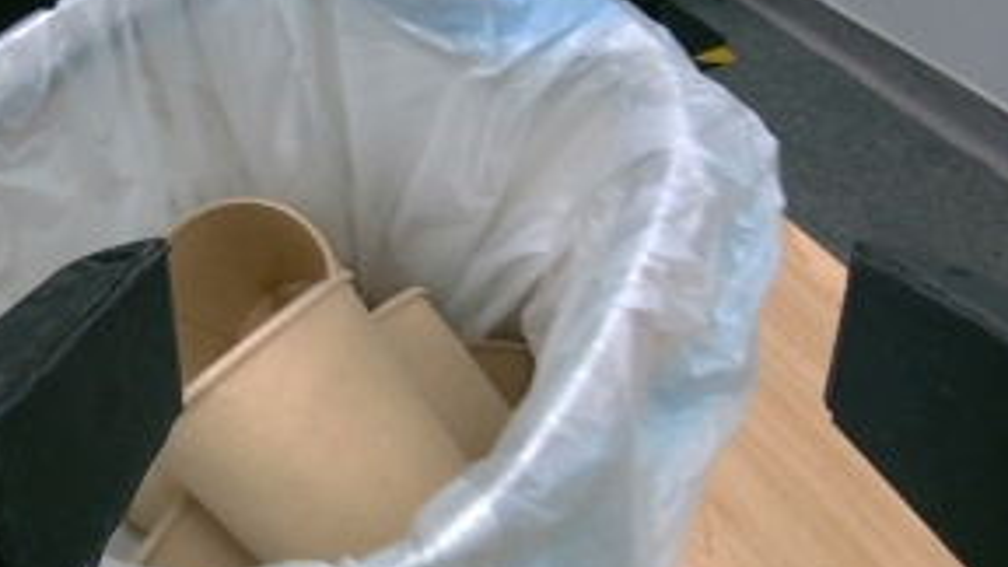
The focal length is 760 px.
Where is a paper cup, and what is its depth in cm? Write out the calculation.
Pixel: (309, 449)
Endpoints: (217, 516), (408, 373)
Size in pixels = sqrt((408 - 217)^2 + (516 - 373)^2) = 239 px
Physical size: about 6.0 cm
Depth = focal length * physical size / size in pixels = 760 * 6.0 / 239 = 19.1 cm
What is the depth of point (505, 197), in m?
0.264
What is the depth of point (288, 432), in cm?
18.1
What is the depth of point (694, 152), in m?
0.178
